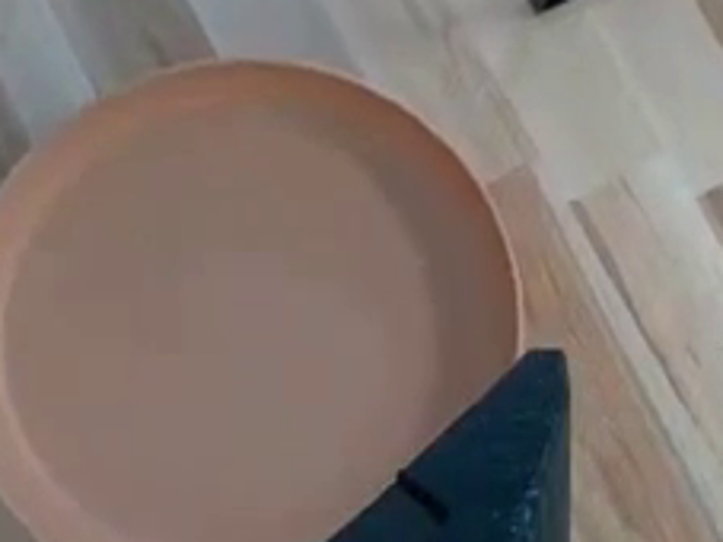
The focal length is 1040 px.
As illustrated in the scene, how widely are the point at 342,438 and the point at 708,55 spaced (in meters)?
0.208

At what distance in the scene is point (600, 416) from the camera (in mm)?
384

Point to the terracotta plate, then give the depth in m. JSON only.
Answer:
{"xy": [237, 329], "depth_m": 0.383}

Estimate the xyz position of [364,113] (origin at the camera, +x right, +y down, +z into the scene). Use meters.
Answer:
(0.003, -0.058, 0.382)

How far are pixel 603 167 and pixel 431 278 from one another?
0.081m

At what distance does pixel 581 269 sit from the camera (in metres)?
0.390

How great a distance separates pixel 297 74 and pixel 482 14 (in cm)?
7.9

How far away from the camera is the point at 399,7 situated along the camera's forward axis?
1.312ft

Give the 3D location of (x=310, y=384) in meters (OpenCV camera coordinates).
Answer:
(-0.016, 0.040, 0.382)

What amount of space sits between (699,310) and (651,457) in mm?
59

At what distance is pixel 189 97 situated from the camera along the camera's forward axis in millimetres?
386

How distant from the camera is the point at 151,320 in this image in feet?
1.255

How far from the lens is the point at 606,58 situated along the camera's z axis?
0.400m

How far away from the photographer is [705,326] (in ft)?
1.274

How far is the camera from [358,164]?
39.0cm
